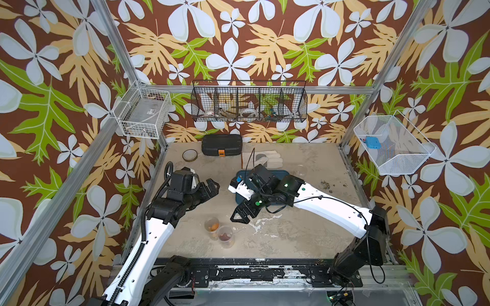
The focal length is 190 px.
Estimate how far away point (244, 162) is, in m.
1.131
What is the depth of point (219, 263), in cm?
81.2
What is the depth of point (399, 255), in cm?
81.7
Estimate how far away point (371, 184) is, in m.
0.997
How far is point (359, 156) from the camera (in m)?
1.112
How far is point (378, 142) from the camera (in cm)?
88.5
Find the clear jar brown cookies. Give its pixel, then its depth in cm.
(226, 236), 79.4 cm
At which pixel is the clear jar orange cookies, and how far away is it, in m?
(212, 225), 0.825 m
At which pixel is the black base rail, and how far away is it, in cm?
(309, 272), 77.0 cm
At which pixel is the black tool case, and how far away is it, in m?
(223, 145), 1.151 m
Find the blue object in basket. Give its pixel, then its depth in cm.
(372, 142), 87.7 cm
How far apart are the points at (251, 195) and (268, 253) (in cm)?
33.8
